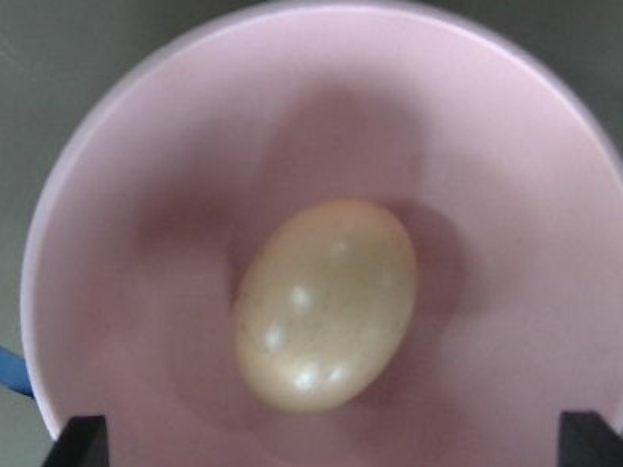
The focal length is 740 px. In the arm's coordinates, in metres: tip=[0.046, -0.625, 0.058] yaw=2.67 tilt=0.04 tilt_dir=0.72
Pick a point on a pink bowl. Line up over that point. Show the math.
Pink bowl: pixel (292, 104)
Going straight down, the gripper lands at: (322, 388)
Offset right in the picture: about -0.006 m
Offset up in the picture: about 0.069 m
Picture right, in the arm's axes = (cos(yaw), sin(yaw)) = (cos(2.67), sin(2.67)) = (-0.891, 0.454)
Picture up, in the arm's axes = (-sin(yaw), cos(yaw)) = (-0.454, -0.891)
Move = offset right * picture right + offset up * picture up = -0.006 * (-0.891, 0.454) + 0.069 * (-0.454, -0.891) = (-0.026, -0.064) m
Goal = tip + move = (0.046, -0.625) + (-0.026, -0.064) = (0.020, -0.689) m
Distance to move = sqrt((-0.026)^2 + (-0.064)^2) = 0.069 m
Lined up already (within 0.02 m)? 0.069 >= 0.02, so no
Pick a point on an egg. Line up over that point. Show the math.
Egg: pixel (324, 303)
Going straight down, the gripper lands at: (322, 388)
Offset right in the picture: about 0.000 m
Offset up in the picture: about 0.021 m
Picture right, in the arm's axes = (cos(yaw), sin(yaw)) = (cos(2.67), sin(2.67)) = (-0.891, 0.454)
Picture up, in the arm's axes = (-sin(yaw), cos(yaw)) = (-0.454, -0.891)
Move = offset right * picture right + offset up * picture up = 0.000 * (-0.891, 0.454) + 0.021 * (-0.454, -0.891) = (-0.010, -0.019) m
Goal = tip + move = (0.046, -0.625) + (-0.010, -0.019) = (0.036, -0.644) m
Distance to move = sqrt((-0.010)^2 + (-0.019)^2) = 0.021 m
Lined up already (within 0.02 m)? 0.021 >= 0.02, so no
